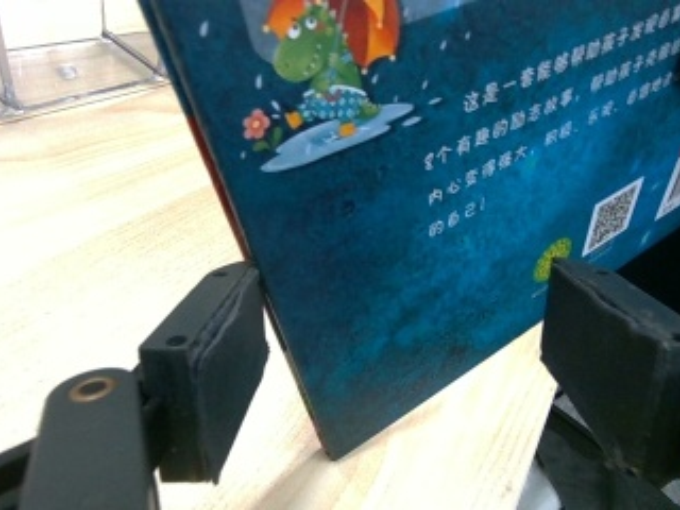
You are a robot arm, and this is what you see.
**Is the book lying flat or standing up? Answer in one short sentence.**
The book is standing up on the table.

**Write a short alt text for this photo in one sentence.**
A blue children's book with a cartoon green dragon stands on a light wooden table between two black gripper fingers.

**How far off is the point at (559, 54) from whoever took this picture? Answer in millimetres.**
123 mm

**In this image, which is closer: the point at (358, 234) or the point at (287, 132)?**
The point at (287, 132)

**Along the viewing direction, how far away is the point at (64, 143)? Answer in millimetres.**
219 mm

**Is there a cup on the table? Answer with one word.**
No

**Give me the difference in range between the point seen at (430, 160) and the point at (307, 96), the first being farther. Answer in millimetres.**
25 mm

